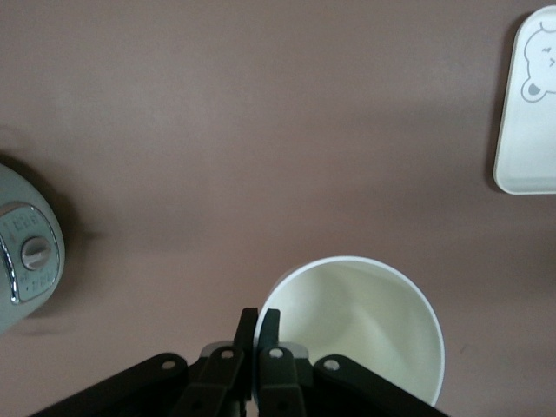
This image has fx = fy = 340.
[request] How far into the scene is the cup located at (x=356, y=329), counting from the camera?
[reply] About 19.4 cm from the camera.
[request] Along the viewing direction, how far away is the surface at (x=195, y=153)?
[reply] Somewhere near 45.1 cm.
[request] closest to cam between the surface at (x=227, y=284) and the surface at (x=237, y=362)?
[reply] The nearer one is the surface at (x=237, y=362).
